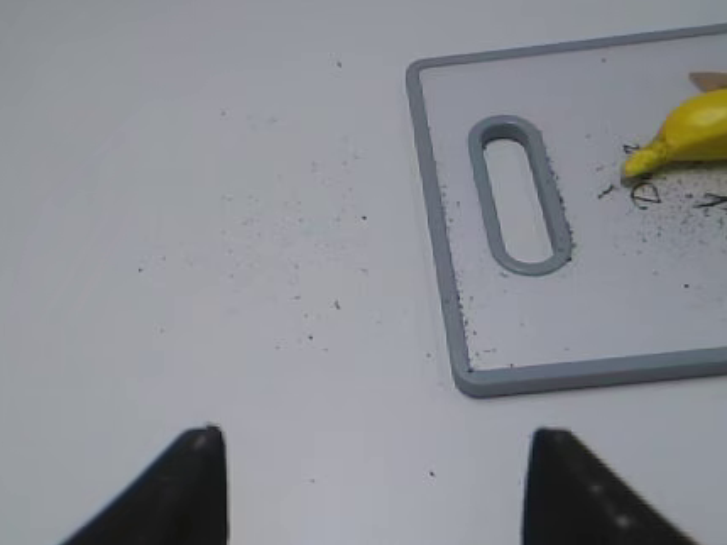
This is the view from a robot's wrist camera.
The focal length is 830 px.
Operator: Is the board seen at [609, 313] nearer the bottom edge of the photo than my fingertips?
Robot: no
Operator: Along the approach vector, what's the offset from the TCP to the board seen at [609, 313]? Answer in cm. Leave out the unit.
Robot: 25
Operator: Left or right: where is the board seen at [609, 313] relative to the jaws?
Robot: right
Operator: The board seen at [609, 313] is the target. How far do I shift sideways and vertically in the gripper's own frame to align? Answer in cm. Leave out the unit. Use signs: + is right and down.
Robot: (11, 8)
